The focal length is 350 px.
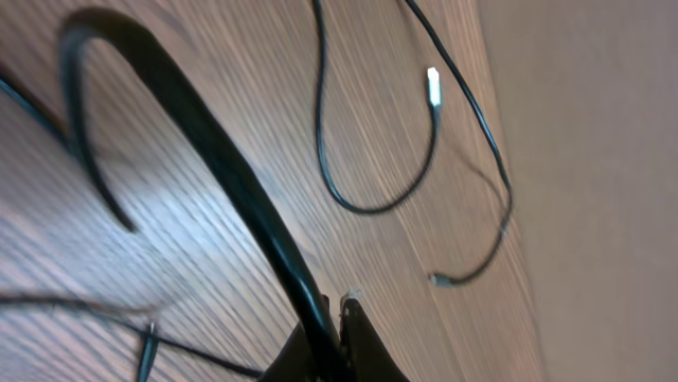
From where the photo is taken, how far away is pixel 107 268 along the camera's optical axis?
19.6cm

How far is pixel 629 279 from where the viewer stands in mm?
369

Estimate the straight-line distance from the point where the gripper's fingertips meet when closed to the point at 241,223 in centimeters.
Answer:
15.6

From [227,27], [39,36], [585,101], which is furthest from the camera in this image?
[585,101]

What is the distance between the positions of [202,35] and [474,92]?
0.260 m

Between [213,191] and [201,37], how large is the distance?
0.092 m

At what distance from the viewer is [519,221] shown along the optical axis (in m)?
0.442

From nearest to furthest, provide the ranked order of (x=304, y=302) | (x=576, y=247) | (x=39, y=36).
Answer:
(x=304, y=302) → (x=39, y=36) → (x=576, y=247)

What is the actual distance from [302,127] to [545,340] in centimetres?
55.3

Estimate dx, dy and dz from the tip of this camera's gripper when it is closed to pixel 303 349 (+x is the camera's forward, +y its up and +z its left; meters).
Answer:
(-0.031, 0.004, 0.006)

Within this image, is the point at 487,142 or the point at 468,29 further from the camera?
the point at 487,142

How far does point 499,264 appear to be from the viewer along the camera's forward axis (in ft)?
1.455

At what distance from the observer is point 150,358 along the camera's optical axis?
220mm

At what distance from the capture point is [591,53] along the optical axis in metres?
0.274

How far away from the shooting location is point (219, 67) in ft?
0.687

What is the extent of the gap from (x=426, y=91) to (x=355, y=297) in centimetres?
19.6

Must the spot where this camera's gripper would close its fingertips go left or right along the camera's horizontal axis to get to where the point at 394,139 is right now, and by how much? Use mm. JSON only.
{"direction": "right", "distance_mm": 48}

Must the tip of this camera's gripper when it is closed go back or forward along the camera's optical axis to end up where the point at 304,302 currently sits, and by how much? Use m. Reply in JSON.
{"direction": "back", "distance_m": 0.032}

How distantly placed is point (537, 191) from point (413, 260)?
0.574ft

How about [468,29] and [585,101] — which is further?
[468,29]

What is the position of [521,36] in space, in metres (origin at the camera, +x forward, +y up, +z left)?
(0.307, 0.140, -0.163)

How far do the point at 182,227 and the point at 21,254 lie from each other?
0.252 ft

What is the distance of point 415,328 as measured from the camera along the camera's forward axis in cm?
37.0

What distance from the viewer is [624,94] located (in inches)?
10.77

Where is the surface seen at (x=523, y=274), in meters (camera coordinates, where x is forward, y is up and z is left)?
(0.487, -0.117, -0.261)

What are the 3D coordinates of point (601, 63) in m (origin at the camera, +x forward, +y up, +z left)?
(0.273, 0.103, -0.209)

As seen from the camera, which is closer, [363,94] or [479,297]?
[363,94]
